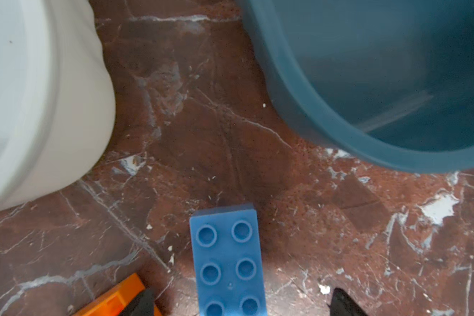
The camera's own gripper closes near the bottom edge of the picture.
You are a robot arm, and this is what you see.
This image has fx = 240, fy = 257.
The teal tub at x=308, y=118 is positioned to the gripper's right.
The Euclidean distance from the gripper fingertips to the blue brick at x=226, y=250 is 0.024 metres.
